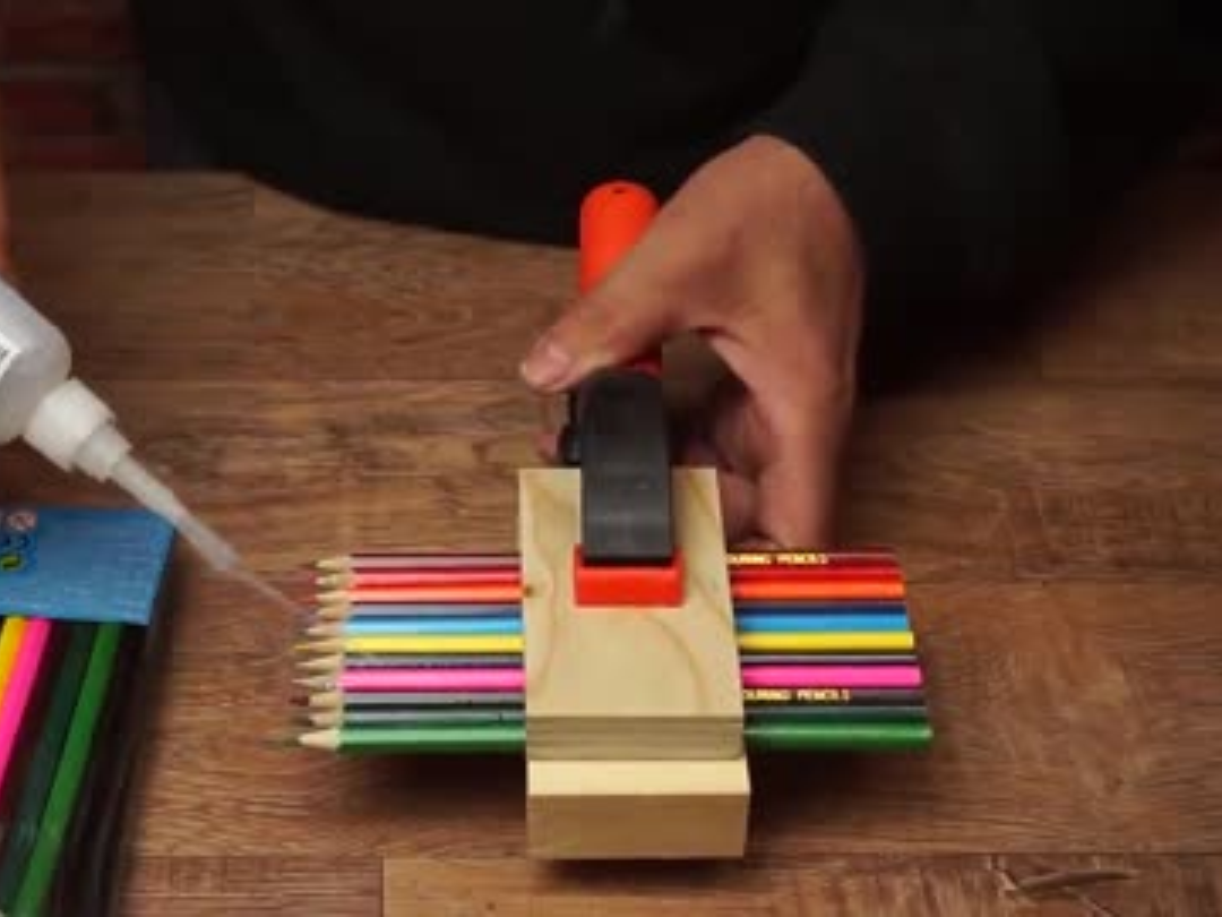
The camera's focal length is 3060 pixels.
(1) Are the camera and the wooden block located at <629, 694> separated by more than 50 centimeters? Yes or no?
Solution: Yes
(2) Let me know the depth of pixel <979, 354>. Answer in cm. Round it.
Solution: ~101 centimeters
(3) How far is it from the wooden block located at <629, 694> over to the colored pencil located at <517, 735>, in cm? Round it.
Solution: ~4 centimeters
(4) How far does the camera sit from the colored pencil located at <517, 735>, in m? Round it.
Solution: ~0.83 meters
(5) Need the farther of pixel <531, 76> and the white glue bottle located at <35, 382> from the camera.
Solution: Pixel <531, 76>
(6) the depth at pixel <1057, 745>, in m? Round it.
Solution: ~0.88 meters
